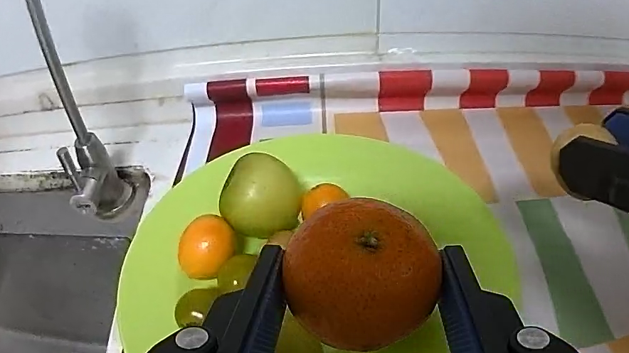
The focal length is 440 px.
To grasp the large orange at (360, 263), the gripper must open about 4.0 cm.
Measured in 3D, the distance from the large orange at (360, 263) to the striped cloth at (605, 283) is 21.2 cm.
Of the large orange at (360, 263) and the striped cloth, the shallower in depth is the large orange.
